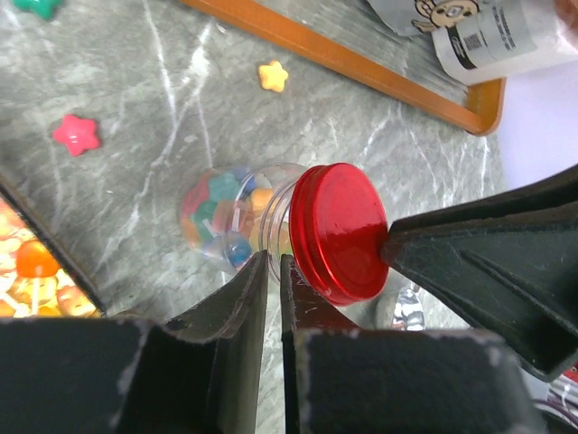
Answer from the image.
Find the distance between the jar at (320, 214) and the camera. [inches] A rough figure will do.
6 inches.

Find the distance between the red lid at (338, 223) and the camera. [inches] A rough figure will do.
6 inches.

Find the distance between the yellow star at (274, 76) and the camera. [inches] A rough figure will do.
11 inches.

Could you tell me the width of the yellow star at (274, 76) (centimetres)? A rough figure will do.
2 centimetres.

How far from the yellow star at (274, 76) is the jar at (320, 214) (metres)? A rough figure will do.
0.17 metres.

